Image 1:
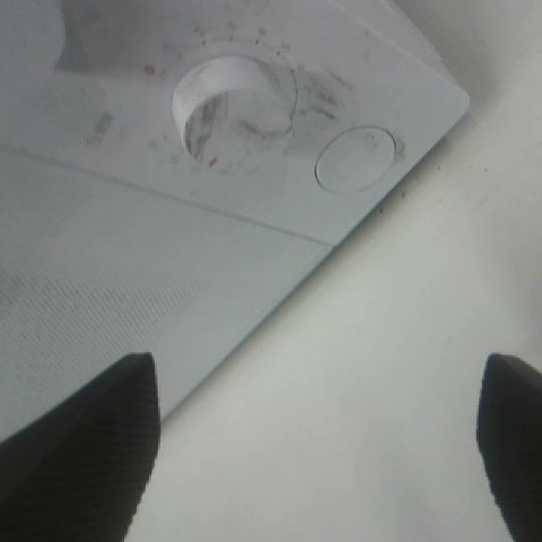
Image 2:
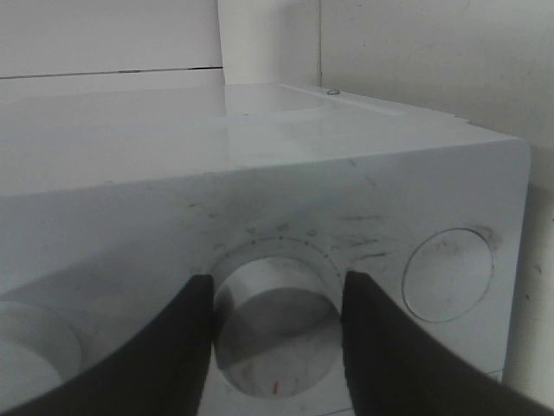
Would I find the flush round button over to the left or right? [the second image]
Right.
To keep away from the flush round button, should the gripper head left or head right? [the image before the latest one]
Left.
